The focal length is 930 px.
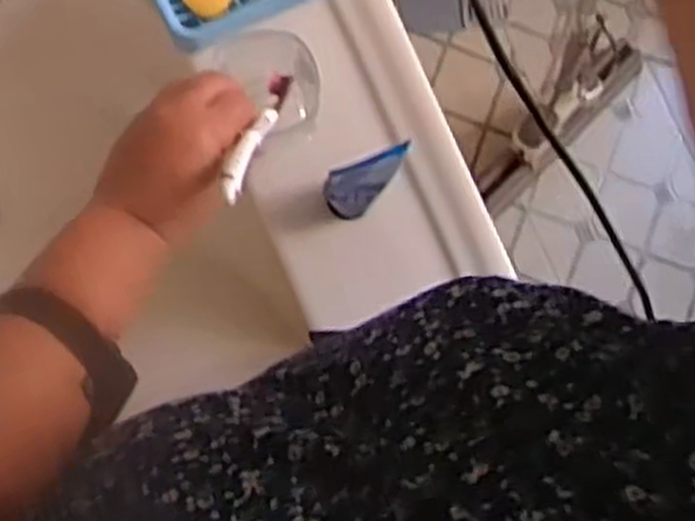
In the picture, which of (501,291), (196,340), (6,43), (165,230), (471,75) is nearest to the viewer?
(501,291)

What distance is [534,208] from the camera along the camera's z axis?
1.427m

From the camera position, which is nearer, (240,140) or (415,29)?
(240,140)

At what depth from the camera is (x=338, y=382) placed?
1.283 feet

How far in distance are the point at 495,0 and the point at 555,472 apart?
51.13 inches

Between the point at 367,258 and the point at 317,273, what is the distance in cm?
3.9

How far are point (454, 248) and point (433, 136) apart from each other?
0.282 ft

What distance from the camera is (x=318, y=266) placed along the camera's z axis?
694mm

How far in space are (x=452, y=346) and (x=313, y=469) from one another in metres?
0.077

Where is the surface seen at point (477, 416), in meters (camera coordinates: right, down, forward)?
(0.046, 0.056, 0.331)

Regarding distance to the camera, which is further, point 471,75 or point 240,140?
point 471,75

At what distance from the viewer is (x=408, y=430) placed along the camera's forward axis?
0.344 metres

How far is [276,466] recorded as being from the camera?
33.4 cm

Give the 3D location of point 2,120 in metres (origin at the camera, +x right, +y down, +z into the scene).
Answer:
(-0.302, -0.122, 0.820)

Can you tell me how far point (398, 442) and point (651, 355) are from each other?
95mm

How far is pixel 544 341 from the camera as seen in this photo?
0.340 metres

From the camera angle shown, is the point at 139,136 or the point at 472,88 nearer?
the point at 139,136

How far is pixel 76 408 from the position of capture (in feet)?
1.604

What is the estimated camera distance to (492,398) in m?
0.324

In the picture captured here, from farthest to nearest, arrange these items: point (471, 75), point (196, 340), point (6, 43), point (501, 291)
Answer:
1. point (471, 75)
2. point (6, 43)
3. point (196, 340)
4. point (501, 291)

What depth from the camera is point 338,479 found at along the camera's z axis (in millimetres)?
315

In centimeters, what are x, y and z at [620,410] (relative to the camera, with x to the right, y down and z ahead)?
(8.6, 4.7, 29.3)

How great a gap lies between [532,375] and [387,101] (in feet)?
1.336
